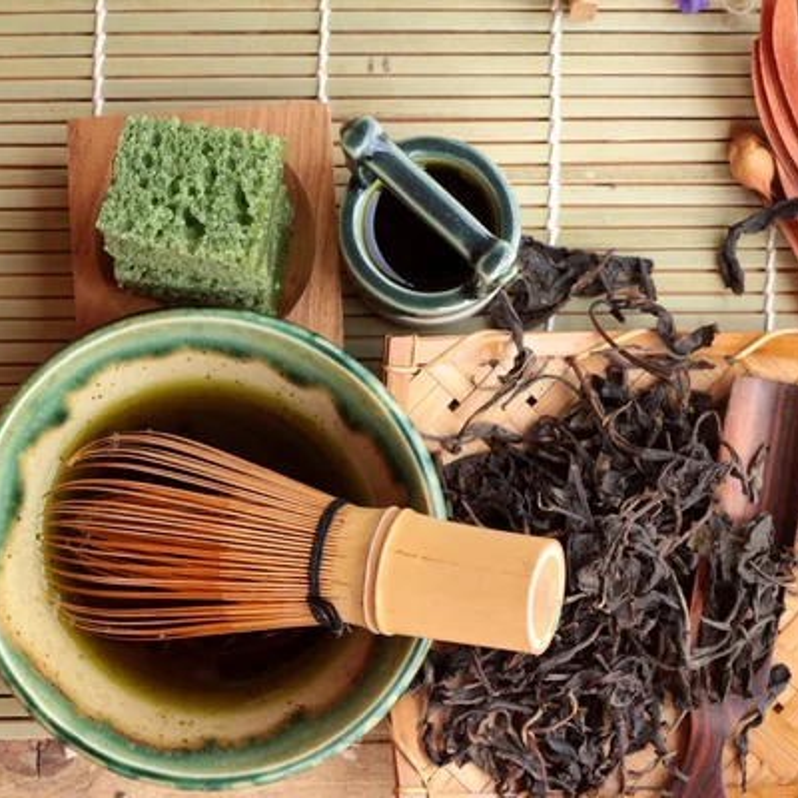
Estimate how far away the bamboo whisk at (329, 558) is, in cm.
63.2
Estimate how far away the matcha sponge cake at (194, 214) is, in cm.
65.0
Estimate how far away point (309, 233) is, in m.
0.69
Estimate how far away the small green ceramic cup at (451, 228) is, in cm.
66.6
